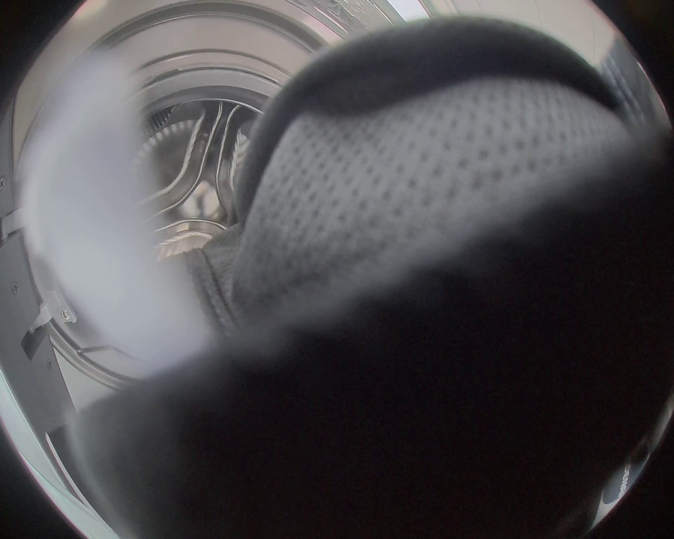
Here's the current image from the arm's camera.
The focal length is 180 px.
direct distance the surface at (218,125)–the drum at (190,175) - 125 mm
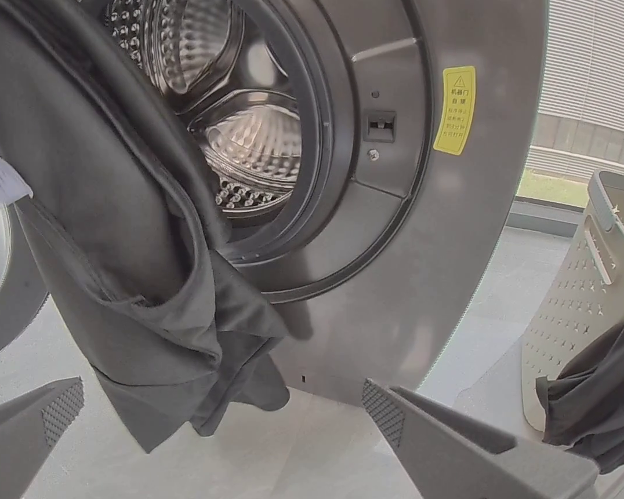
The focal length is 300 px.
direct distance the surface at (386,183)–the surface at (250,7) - 151 mm
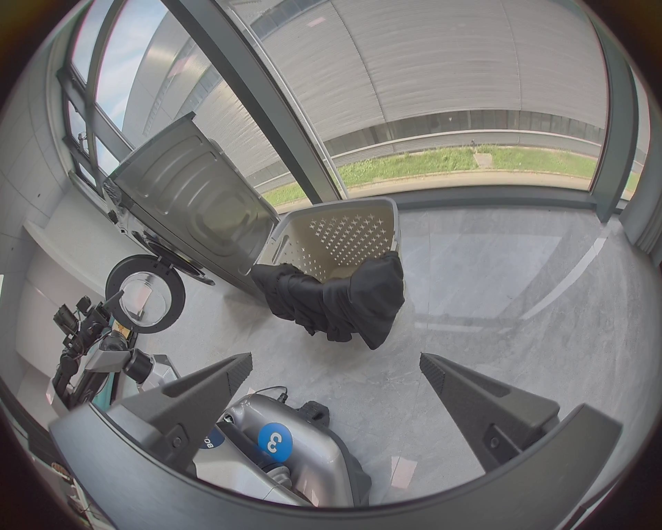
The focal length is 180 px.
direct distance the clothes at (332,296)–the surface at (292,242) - 309 mm
